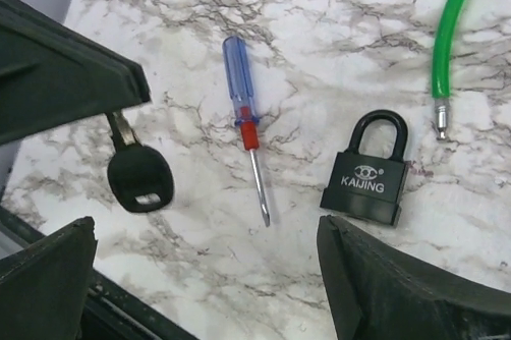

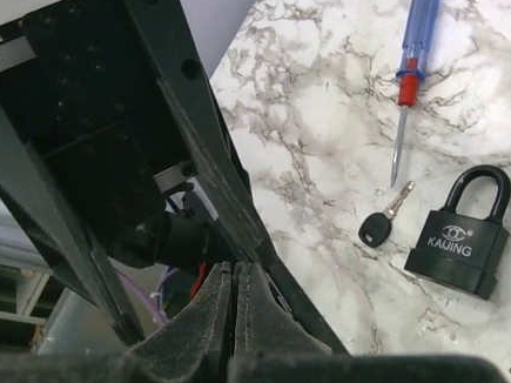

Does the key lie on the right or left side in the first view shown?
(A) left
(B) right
A
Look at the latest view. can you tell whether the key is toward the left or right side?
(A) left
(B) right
B
